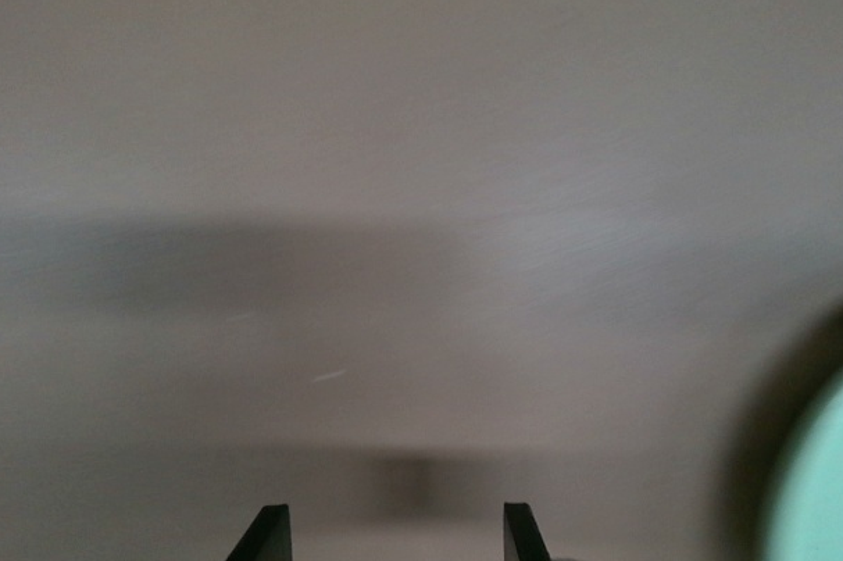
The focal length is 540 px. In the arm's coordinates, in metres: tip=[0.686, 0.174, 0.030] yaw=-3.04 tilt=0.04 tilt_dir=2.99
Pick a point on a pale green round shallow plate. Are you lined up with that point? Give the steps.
Pale green round shallow plate: at (818, 542)
Spot straight below the gripper: (397, 482)
Offset right in the image ≈ 0.159 m
Offset up in the image ≈ -0.027 m
Image right, in the arm's axes = (cos(yaw), sin(yaw)) = (cos(-3.04), sin(-3.04)) = (-0.995, -0.101)
Image up, in the arm's axes = (-sin(yaw), cos(yaw)) = (0.101, -0.995)
Move = offset right · image right + offset up · image up = 0.159 · (-0.995, -0.101) + (-0.027) · (0.101, -0.995) = (-0.161, 0.011) m
Goal = tip + move = (0.686, 0.174) + (-0.161, 0.011) = (0.525, 0.185) m
Distance to move = √((-0.161)² + 0.011²) = 0.161 m
Lined up (within 0.02 m)? 0.161 ≥ 0.02, so no
